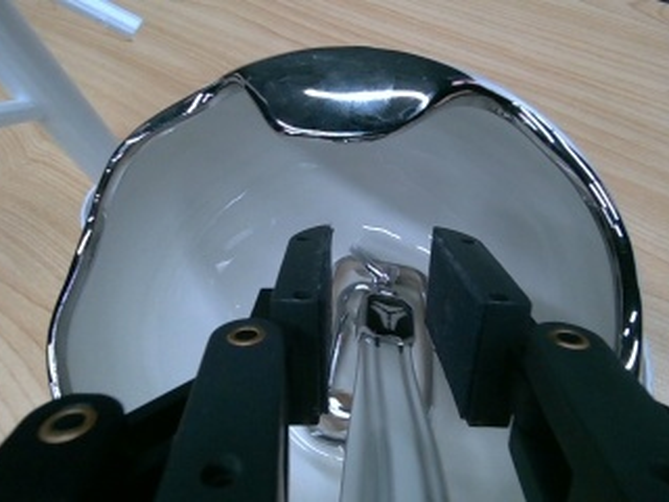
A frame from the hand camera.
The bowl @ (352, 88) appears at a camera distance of 9 centimetres.
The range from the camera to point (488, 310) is 7 centimetres.
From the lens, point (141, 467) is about 6 centimetres away.
